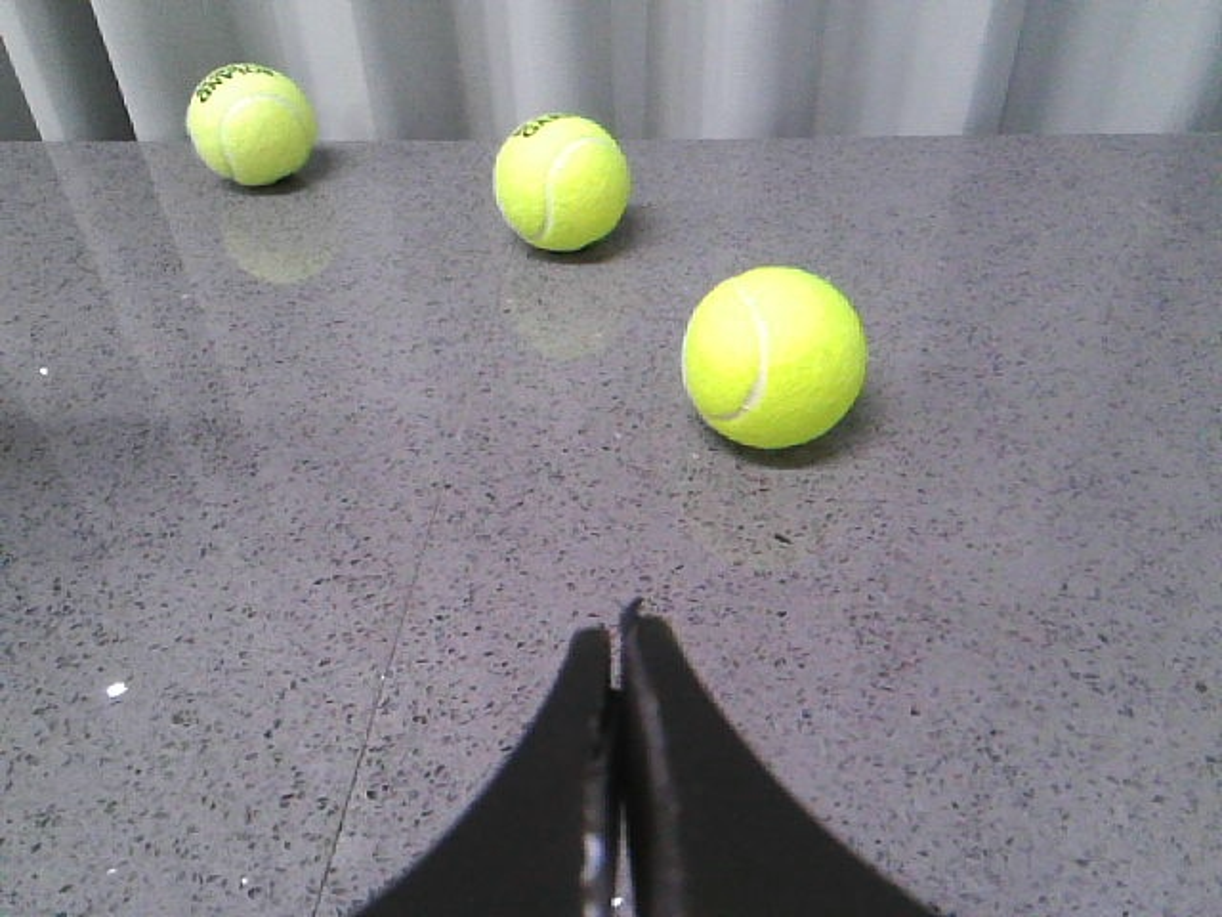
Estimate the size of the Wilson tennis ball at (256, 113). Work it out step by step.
Real size ≈ 6.5 cm
Edges: (225, 177), (277, 72)
Apparent size = sqrt((277 - 225)^2 + (177 - 72)^2) = 117 px
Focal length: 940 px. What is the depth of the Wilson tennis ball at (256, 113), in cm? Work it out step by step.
Depth = focal length * real size / apparent size = 940 * 6.5 / 117 = 52.2 cm
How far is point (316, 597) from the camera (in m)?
0.306
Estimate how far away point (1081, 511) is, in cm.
33.1
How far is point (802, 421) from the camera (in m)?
0.333
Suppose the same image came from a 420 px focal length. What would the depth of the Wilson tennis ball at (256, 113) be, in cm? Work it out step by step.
Depth = focal length * real size / apparent size = 420 * 6.5 / 117 = 23.3 cm
